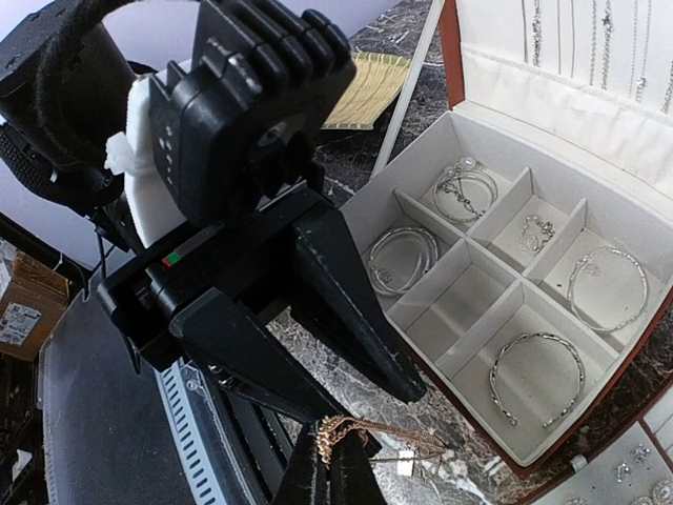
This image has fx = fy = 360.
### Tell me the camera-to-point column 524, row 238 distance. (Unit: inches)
~10.0 in

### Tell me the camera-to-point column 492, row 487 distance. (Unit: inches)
~7.2 in

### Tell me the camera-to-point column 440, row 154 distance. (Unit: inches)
~12.0 in

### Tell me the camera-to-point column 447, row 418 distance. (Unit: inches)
~8.8 in

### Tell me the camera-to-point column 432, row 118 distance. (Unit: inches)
~15.0 in

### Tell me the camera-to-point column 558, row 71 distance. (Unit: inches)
~7.3 in

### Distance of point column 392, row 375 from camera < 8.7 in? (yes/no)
yes

